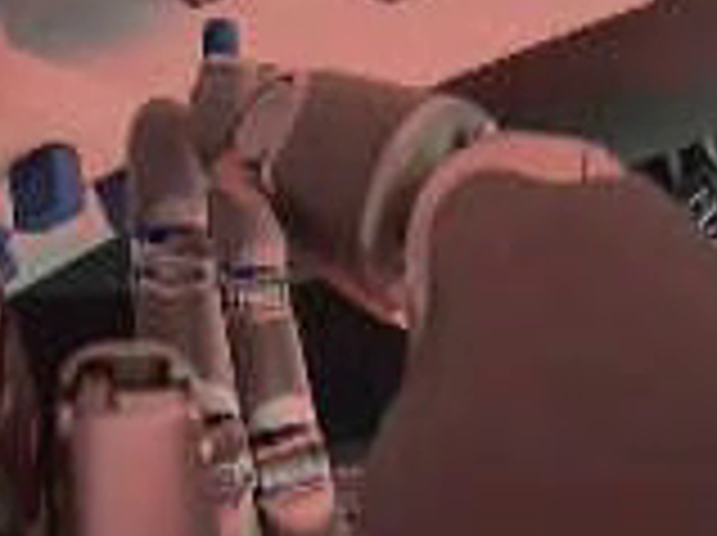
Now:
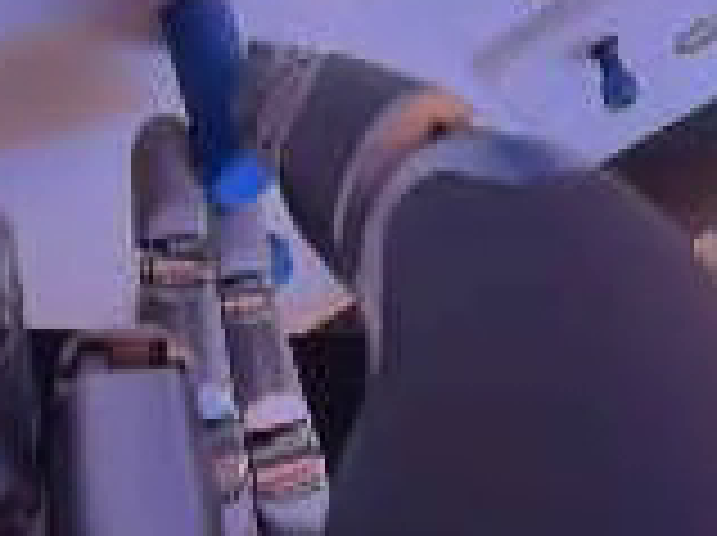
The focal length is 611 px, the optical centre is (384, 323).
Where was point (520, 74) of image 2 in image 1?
[80, 29]
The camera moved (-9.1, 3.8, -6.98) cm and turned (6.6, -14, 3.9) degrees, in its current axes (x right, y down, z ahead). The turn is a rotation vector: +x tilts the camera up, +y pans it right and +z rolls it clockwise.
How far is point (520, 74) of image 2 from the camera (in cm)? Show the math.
Same point in image 1: (80, 29)
Lens distortion: too large to triangulate
Estimated depth ~ 21.5 cm
